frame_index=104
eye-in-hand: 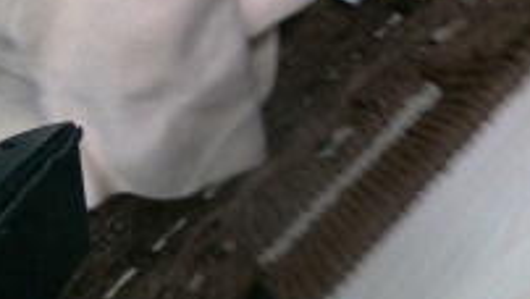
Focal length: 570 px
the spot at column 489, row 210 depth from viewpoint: 25.8 cm
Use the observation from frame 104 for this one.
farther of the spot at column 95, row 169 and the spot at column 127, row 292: The spot at column 127, row 292
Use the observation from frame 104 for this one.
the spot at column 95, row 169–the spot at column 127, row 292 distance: 5.5 cm
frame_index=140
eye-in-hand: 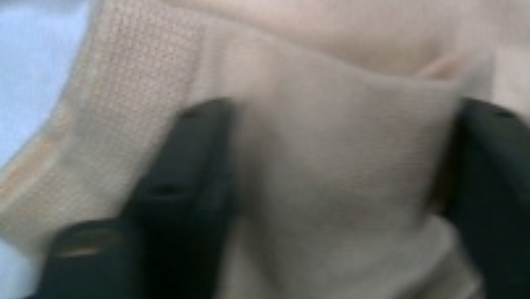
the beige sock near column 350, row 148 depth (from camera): 8.8 cm
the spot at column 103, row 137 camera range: 9.4 cm
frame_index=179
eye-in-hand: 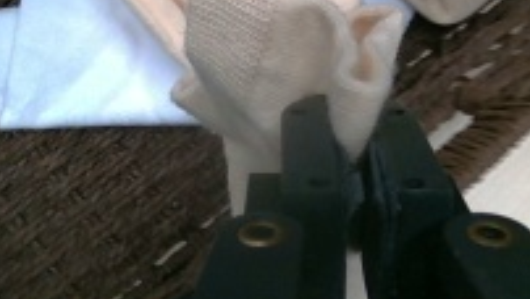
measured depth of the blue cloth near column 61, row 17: 22.9 cm
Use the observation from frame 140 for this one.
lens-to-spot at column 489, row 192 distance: 8.1 cm
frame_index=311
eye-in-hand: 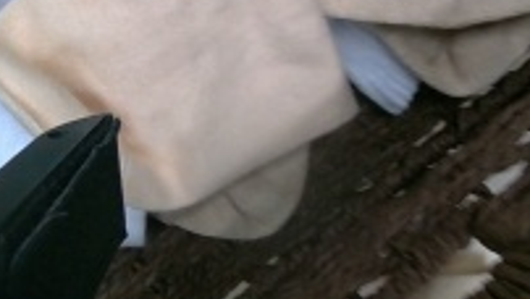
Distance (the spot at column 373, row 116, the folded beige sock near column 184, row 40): 8.2 cm
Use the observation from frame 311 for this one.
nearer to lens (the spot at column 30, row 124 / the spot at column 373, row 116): The spot at column 30, row 124
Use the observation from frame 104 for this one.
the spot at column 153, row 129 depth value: 18.3 cm
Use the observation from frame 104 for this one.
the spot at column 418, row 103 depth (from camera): 17.5 cm
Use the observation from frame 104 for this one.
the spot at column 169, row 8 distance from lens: 17.7 cm
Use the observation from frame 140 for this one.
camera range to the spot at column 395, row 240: 9.5 cm
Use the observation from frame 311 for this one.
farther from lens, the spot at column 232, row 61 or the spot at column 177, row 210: The spot at column 177, row 210
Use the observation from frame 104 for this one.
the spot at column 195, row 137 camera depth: 19.3 cm
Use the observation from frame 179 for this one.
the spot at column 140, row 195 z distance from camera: 25.5 cm
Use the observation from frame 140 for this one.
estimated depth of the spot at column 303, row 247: 9.4 cm
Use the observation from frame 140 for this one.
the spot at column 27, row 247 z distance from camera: 11.2 cm
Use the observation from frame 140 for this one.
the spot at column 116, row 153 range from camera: 9.5 cm
